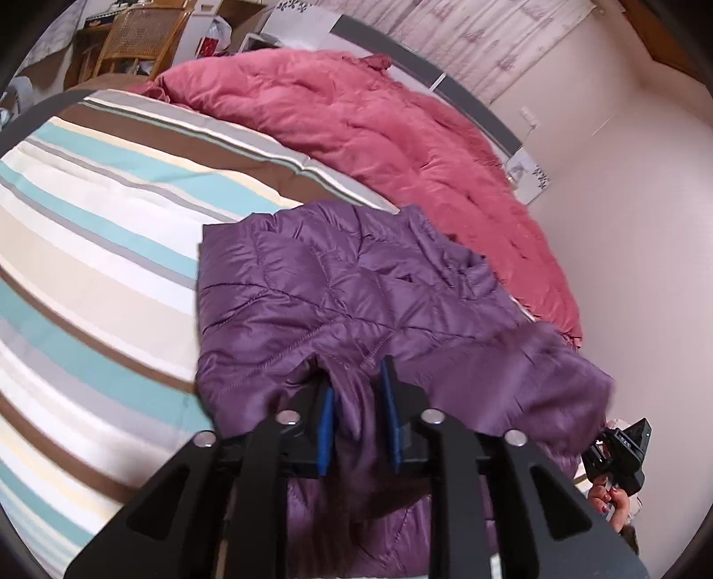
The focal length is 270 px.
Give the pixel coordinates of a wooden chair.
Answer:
(137, 40)

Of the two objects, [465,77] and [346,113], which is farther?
[465,77]

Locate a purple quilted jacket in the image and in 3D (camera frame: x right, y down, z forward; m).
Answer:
(334, 290), at (-0.014, -0.005, 0.197)

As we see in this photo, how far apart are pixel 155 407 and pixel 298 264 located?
0.14 metres

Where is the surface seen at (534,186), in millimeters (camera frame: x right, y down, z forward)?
(1730, -1067, 2059)

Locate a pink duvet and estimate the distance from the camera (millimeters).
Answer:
[356, 111], 581 millimeters

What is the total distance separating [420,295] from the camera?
241 mm

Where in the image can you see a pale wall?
(624, 222)

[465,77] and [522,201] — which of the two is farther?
[522,201]

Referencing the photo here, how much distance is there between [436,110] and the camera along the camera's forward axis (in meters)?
1.47

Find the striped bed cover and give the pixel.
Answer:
(89, 267)

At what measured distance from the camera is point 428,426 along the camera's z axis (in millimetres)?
71

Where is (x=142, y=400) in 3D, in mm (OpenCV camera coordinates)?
(-130, 63, 122)

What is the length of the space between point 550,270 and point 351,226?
1127 millimetres

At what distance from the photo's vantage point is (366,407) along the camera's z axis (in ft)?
0.34

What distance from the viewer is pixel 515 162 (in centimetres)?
193.6

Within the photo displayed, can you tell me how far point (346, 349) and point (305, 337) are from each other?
0.03 meters

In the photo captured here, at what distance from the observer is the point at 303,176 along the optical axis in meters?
0.31

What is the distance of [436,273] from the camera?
0.30m

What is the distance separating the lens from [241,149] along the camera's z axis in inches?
11.06

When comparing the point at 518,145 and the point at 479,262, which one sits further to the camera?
the point at 518,145

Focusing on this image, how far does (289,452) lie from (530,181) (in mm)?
2820
